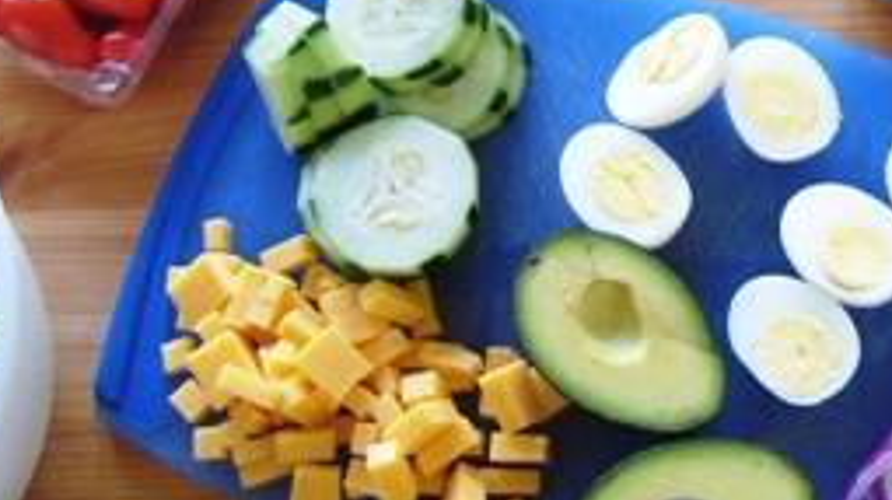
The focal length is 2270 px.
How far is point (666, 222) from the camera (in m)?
0.824
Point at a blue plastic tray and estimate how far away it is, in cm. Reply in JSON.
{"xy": [715, 253], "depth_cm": 84.0}
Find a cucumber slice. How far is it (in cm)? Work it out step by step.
Location: (390, 197)
Edges: (299, 215), (477, 176)
Size in the image = √((477 − 299)² + (215 − 176)²) = 182 px
Real size ≈ 6.6 cm
Depth = focal length × real size / size in the image = 2270 × 6.6 / 182 = 82.3 cm
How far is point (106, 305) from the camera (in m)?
0.846
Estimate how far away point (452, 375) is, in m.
0.813
